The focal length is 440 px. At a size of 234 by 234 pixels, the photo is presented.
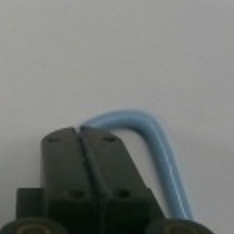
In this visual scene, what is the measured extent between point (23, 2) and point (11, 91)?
0.083 feet

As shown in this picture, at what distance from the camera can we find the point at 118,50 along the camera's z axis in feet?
0.389

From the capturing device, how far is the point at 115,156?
0.289 ft

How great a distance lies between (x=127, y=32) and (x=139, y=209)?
2.32 inches

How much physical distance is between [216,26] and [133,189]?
0.201 feet

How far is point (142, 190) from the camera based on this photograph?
0.078 metres

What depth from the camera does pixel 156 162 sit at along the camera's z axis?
0.113m

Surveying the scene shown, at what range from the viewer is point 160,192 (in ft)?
0.370

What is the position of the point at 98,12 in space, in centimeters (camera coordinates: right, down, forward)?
(-0.5, -2.8, 12.1)

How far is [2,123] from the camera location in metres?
0.112

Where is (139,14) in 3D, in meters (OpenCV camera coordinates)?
(0.005, -0.027, 0.121)

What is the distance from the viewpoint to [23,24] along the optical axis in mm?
119

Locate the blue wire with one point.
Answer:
[159,141]

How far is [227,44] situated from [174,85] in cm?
1.7

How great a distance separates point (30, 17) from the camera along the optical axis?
0.119 metres
